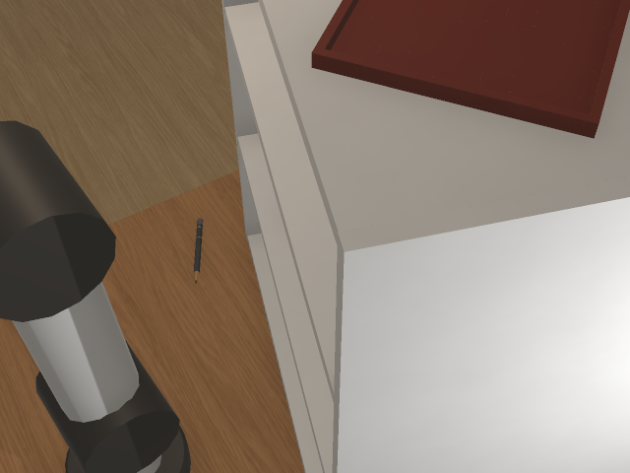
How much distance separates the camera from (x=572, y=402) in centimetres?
73.8

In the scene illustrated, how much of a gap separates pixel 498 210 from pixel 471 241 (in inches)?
0.94

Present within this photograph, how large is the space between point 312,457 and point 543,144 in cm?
58.9

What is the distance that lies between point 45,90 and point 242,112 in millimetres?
1453

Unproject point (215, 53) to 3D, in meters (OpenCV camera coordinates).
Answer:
(-0.268, -0.489, 2.456)

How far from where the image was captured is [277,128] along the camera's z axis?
0.840 meters

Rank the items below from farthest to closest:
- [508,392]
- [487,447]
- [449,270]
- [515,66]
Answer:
[487,447]
[508,392]
[515,66]
[449,270]

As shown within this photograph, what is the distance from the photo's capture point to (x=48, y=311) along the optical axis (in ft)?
2.273

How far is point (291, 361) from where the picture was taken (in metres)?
1.123

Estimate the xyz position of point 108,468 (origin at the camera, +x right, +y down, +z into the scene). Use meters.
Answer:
(-0.203, 0.228, 0.903)

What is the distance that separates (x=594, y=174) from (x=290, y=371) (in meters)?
0.634

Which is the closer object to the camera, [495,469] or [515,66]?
[515,66]

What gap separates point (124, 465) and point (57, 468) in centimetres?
17.5

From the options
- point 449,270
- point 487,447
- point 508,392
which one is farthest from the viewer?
point 487,447

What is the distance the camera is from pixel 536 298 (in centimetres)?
59.8

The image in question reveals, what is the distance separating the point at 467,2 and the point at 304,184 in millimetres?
225

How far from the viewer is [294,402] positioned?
108.8 cm

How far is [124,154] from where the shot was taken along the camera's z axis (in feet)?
7.299

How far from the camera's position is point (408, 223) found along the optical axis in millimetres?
523

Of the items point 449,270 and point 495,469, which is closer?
point 449,270

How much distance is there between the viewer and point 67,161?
2.211 metres

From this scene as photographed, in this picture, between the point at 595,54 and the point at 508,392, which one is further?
the point at 508,392

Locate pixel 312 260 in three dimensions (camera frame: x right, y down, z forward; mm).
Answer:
(-2, 20, 745)
